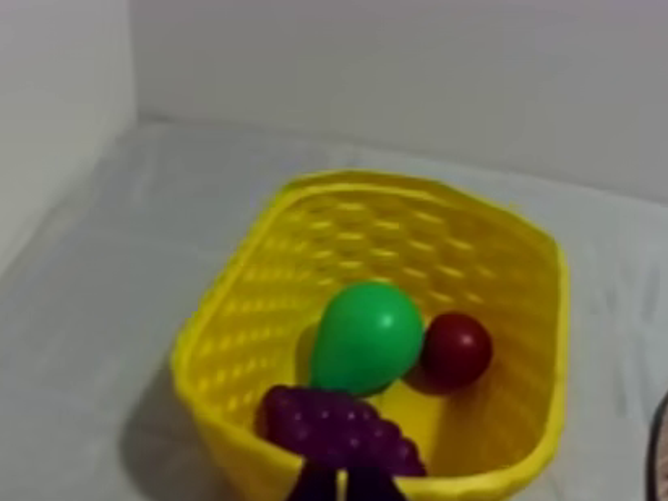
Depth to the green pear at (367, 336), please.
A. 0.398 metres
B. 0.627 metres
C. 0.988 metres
A.
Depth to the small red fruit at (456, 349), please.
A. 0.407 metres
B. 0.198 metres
A.
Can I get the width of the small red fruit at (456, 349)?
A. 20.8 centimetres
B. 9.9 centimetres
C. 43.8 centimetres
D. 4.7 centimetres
D.
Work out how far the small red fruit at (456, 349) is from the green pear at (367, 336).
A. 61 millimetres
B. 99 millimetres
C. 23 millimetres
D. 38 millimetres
A.
